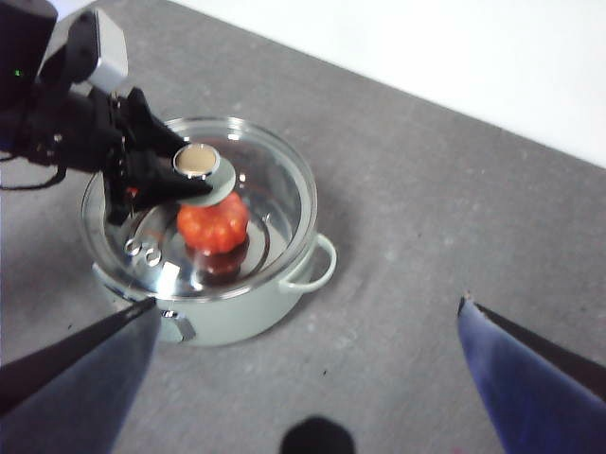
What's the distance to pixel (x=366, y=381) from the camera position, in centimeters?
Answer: Approximately 48.5 centimeters.
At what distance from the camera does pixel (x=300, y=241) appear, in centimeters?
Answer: Approximately 43.2 centimeters.
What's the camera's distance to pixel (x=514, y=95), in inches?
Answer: Approximately 27.3 inches.
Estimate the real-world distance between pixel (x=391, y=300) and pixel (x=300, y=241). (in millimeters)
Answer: Approximately 178 millimeters.
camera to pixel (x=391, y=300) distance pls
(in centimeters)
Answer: Approximately 54.5 centimeters.
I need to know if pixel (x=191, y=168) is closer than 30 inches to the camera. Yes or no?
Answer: Yes.
